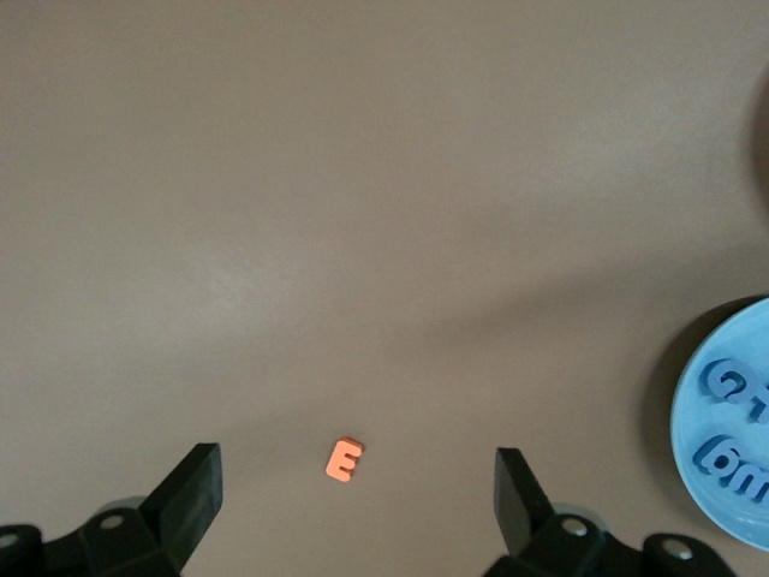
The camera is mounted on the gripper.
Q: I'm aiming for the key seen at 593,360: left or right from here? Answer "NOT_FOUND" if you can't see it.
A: NOT_FOUND
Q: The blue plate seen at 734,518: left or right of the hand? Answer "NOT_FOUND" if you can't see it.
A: right
